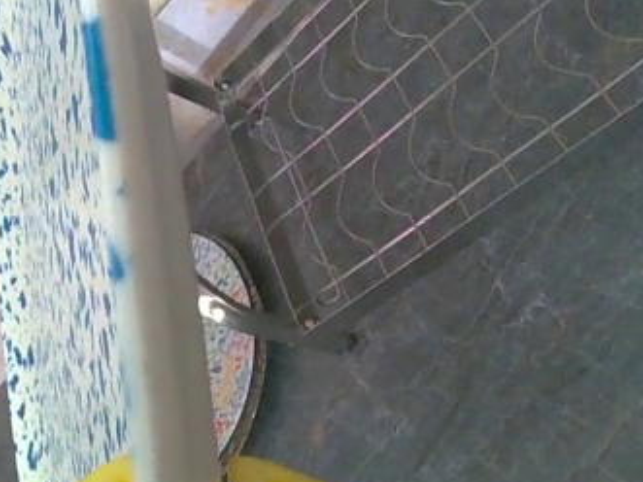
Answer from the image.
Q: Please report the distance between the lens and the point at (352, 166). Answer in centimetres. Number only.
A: 61.8
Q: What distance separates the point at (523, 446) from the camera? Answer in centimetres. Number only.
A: 52.7
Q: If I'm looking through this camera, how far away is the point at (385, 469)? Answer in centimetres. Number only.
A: 58.7
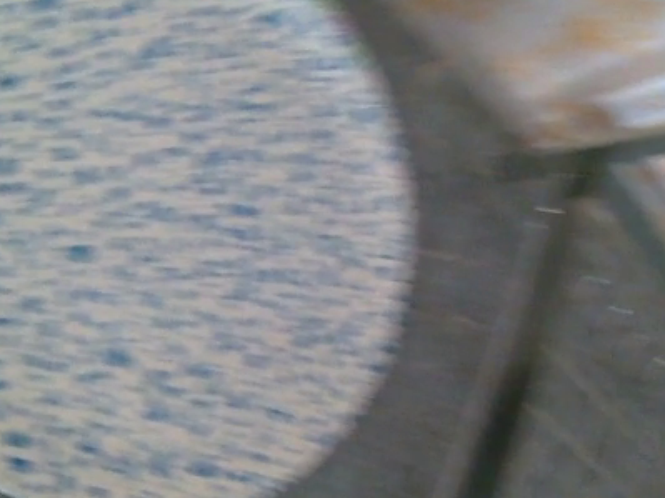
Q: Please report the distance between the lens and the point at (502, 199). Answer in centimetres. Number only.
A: 46.2
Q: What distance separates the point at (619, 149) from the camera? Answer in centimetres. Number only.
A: 39.8
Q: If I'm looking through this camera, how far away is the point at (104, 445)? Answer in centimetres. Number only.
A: 24.1
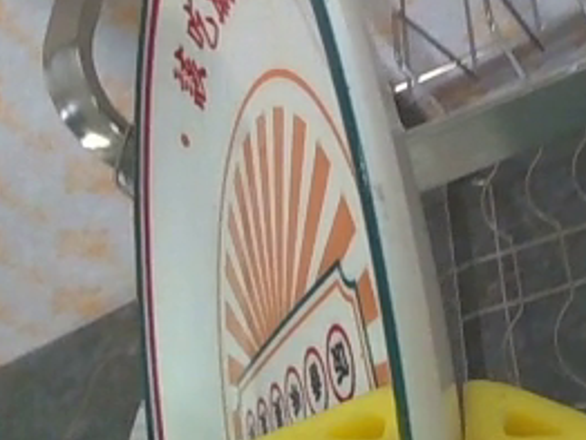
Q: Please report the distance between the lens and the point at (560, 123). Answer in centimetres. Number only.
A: 28.0
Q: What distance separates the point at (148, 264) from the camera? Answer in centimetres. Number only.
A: 22.9
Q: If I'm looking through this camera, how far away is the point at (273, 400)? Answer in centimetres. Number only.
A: 17.8
